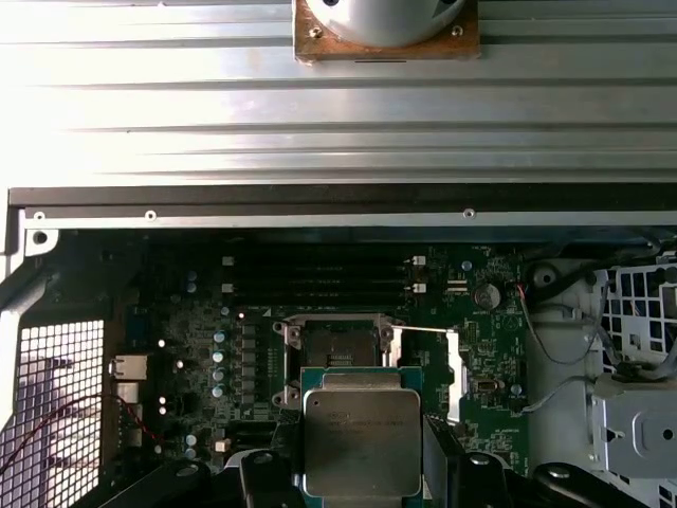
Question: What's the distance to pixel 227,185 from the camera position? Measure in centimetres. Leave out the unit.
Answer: 18.2

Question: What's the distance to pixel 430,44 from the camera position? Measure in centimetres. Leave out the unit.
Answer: 35.1

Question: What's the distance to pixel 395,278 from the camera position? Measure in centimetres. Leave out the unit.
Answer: 32.2

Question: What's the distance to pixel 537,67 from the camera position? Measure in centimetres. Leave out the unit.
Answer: 35.5

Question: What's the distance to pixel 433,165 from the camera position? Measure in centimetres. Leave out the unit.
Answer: 35.1

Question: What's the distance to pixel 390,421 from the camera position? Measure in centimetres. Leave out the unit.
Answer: 14.3

